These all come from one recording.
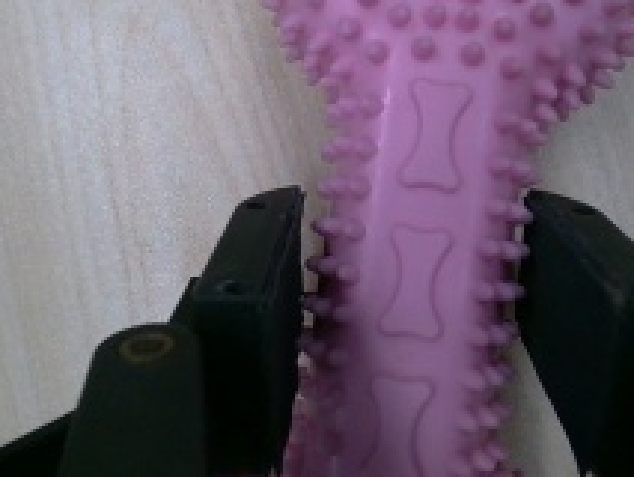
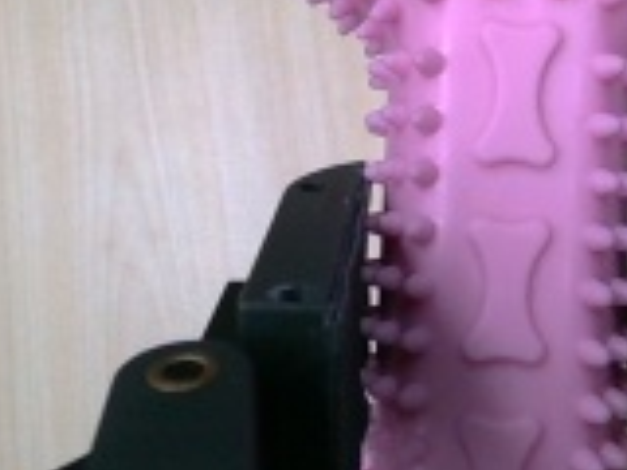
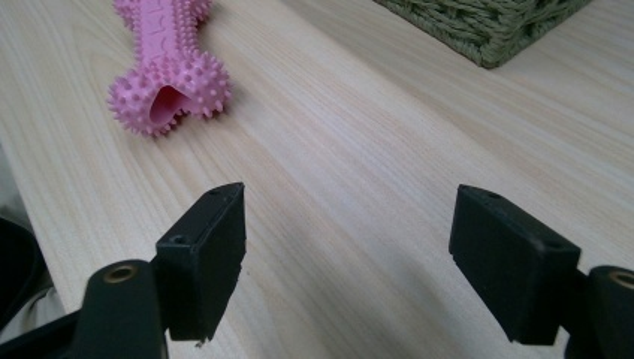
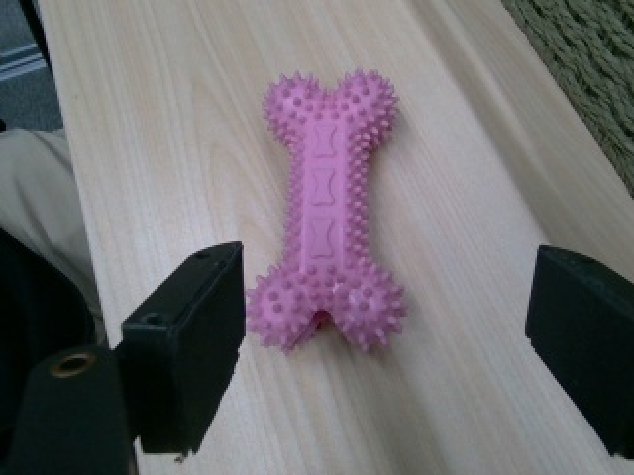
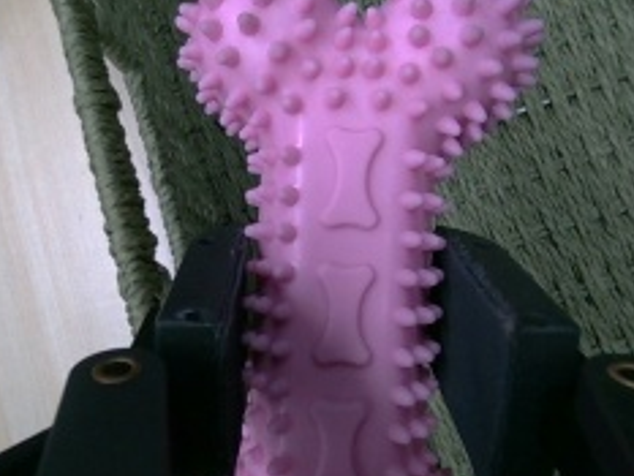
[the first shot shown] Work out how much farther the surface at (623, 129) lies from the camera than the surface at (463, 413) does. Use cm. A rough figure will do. 4
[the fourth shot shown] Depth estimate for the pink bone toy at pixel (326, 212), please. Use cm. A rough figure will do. 16
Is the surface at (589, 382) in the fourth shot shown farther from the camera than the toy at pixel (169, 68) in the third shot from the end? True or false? False
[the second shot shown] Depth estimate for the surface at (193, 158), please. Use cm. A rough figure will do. 32
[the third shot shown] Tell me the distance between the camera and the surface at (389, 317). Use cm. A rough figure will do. 12
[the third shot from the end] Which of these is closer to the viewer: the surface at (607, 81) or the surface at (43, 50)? surface at (607, 81)
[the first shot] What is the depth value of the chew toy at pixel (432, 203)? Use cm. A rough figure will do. 8
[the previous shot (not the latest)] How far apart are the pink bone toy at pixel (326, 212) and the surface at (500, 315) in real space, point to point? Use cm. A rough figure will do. 8
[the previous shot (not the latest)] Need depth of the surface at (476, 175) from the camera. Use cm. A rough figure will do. 19
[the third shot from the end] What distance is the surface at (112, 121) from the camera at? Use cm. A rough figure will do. 18
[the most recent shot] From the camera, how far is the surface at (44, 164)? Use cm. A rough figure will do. 28
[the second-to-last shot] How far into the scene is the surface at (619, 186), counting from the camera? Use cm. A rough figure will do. 18
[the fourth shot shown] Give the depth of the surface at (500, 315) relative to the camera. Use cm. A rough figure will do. 17
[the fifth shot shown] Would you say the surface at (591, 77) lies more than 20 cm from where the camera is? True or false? True
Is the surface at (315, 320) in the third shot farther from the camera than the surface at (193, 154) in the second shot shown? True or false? False
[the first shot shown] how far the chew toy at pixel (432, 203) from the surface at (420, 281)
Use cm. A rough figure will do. 1
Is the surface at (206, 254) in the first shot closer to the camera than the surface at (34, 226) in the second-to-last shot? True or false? True
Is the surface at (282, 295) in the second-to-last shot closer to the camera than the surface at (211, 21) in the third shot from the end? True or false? True
